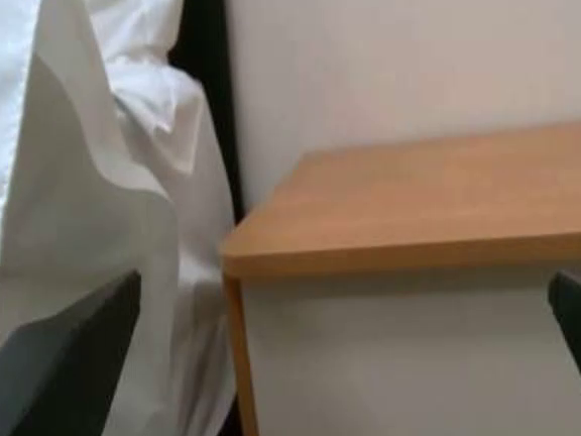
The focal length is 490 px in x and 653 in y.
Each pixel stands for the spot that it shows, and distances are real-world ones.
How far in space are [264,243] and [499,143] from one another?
0.316 m

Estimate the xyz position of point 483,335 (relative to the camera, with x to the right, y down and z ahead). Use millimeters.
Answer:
(129, 59, 326)

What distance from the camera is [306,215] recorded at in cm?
40.7

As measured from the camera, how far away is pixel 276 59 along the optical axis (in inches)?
25.76

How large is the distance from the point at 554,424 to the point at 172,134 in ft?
1.128

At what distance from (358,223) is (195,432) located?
0.645ft

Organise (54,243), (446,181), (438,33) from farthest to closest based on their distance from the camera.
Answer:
(438,33), (446,181), (54,243)

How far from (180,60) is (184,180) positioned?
0.193 m

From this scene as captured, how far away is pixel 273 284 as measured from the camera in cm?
35.3

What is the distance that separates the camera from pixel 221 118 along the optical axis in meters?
0.657

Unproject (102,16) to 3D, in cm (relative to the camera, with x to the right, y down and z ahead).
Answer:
(-17.4, -13.9, 47.3)

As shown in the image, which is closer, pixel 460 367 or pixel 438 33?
pixel 460 367

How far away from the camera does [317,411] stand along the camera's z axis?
14.45 inches

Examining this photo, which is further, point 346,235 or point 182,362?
point 182,362

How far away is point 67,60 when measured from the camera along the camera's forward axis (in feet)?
0.521

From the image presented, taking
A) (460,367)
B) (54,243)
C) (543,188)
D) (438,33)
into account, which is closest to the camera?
(54,243)

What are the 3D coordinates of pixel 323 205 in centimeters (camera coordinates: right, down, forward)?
(2.8, -0.8, 42.4)

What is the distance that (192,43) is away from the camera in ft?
2.015

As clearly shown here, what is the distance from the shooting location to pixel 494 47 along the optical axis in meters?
0.592

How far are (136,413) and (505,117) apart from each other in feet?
1.718

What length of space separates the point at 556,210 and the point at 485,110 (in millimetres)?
303

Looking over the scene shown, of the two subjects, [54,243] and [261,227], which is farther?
[261,227]

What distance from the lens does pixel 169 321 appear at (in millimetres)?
231
